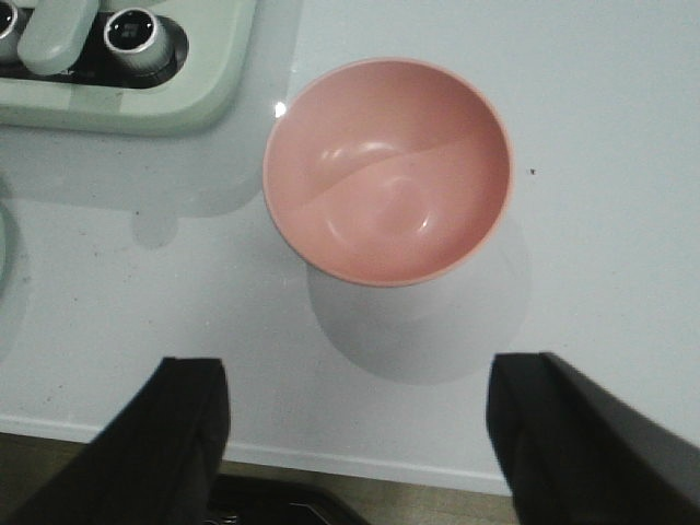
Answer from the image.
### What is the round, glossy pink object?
A bowl

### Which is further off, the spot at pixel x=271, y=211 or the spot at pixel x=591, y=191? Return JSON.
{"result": "spot at pixel x=591, y=191"}

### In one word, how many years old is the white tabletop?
Unknown

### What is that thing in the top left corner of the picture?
It looks like part of a pale green appliance or toy with silver knobs on a black panel.

